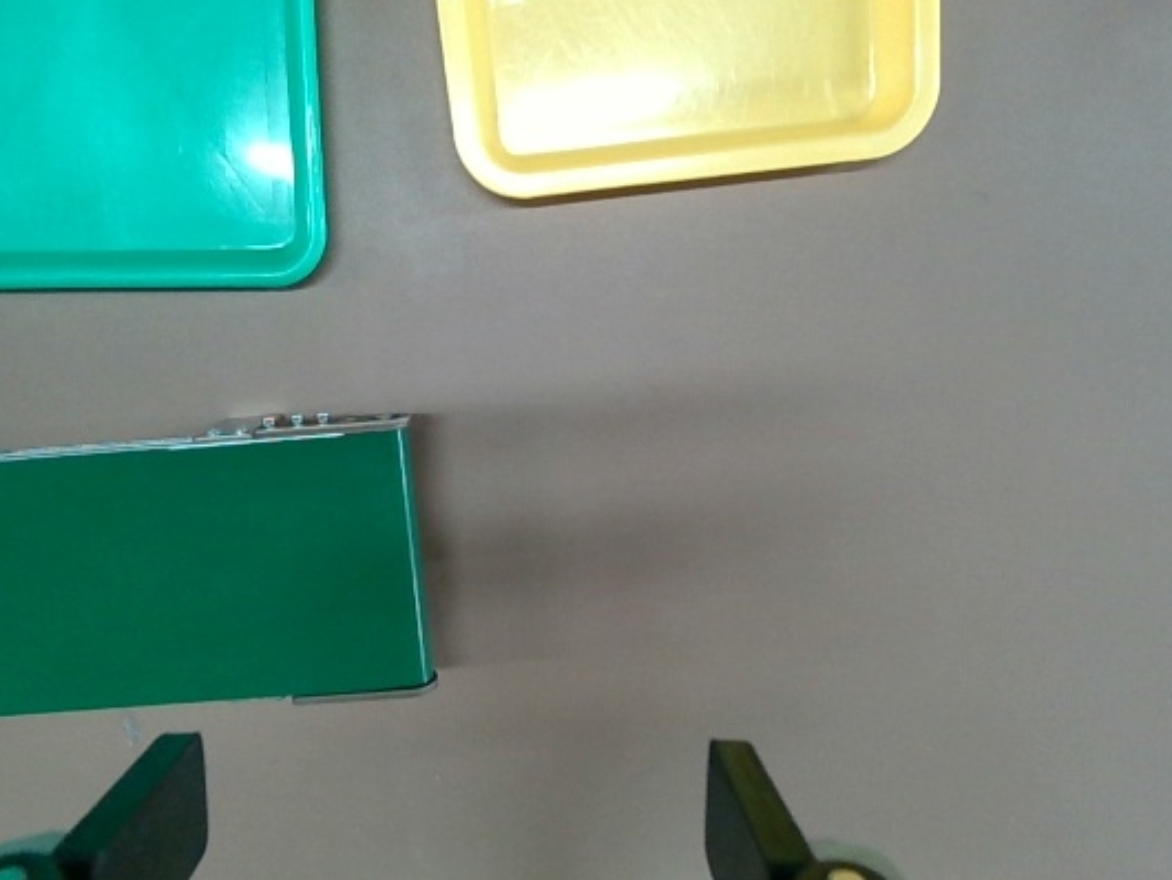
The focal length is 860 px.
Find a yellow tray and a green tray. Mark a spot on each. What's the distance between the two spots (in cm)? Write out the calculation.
Yellow tray: at (626, 49), depth ~ 47.8 cm
Green tray: at (85, 91), depth ~ 48.3 cm
Gap across the image ~ 30.8 cm
Depth gap = 48.3 - 47.8 = 0.5 cm
Total distance = sqrt(gap across the image**2 + depth gap**2) = sqrt(30.8**2 + 0.5**2) = 30.8 cm
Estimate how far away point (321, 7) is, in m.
0.474
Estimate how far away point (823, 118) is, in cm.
48.6
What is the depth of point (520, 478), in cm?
53.1
